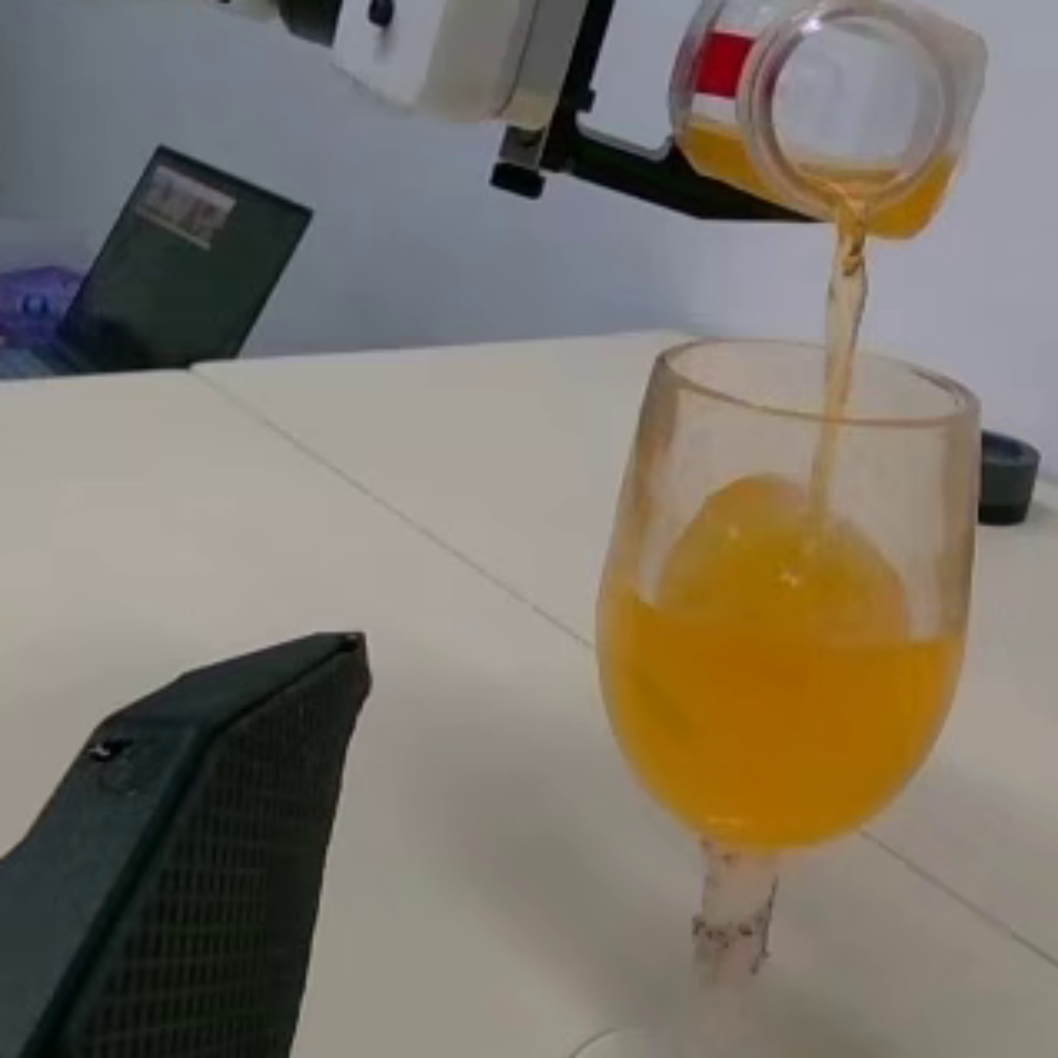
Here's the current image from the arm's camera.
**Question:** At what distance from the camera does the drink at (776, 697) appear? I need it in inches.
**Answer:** 8.3 in

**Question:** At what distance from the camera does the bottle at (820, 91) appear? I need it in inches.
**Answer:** 9.2 in

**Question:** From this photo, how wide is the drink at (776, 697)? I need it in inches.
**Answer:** 2.3 in

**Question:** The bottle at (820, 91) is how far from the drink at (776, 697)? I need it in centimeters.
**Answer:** 11.0 cm

